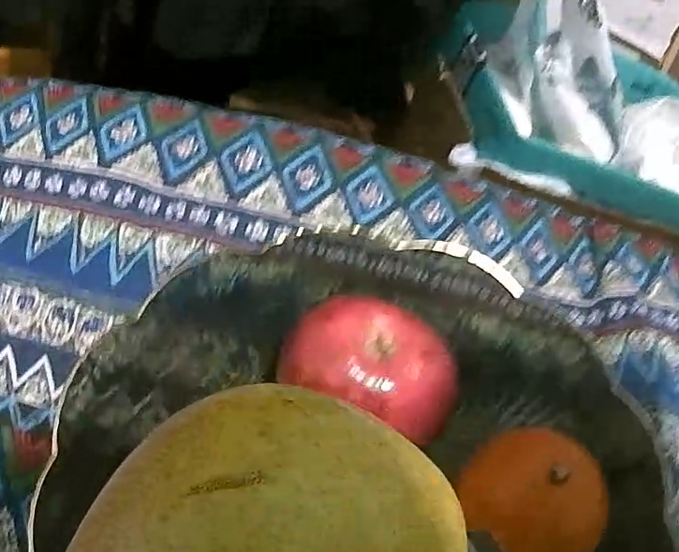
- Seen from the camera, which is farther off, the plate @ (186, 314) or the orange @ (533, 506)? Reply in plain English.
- The plate is the more distant one.
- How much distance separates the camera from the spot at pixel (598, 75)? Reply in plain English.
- The camera is 50.4 cm from the spot at pixel (598, 75).
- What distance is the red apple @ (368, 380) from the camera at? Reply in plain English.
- Roughly 19.9 cm from the viewpoint.
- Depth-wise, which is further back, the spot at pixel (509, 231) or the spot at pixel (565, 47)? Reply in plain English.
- the spot at pixel (565, 47)
